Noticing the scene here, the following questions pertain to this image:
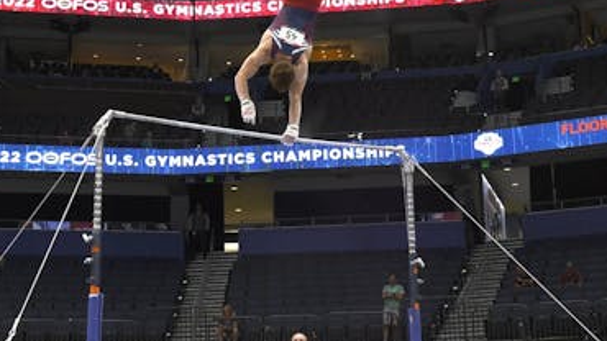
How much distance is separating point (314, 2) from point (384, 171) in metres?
23.8

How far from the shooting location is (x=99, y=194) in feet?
35.4

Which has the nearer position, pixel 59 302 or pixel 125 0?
pixel 59 302

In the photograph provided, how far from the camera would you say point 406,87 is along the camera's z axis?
33.3 meters

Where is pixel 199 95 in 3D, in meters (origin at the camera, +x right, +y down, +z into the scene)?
(-3.61, -2.59, 34.14)

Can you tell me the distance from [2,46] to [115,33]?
4.07 metres

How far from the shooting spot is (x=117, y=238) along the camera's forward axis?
3016 centimetres

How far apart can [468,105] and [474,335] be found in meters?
11.0

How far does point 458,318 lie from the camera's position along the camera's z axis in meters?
24.7

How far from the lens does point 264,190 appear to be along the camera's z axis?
3540 cm

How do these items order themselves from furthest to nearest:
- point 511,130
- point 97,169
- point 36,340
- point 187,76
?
point 187,76 > point 511,130 > point 36,340 > point 97,169

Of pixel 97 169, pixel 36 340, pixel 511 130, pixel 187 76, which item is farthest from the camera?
pixel 187 76

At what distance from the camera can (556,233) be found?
29.1 m

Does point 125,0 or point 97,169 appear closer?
point 97,169

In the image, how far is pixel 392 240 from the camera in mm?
30147

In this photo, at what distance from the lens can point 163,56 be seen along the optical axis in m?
37.7

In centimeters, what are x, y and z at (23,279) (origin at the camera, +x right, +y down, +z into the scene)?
(-769, 300, 2721)

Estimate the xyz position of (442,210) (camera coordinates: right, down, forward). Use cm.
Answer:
(480, 139, 3426)

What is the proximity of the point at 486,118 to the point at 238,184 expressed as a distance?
364 inches

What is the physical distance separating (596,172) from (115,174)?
50.8 ft

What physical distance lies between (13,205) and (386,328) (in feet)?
53.8

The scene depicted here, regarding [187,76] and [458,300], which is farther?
[187,76]

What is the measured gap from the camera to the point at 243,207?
120 ft
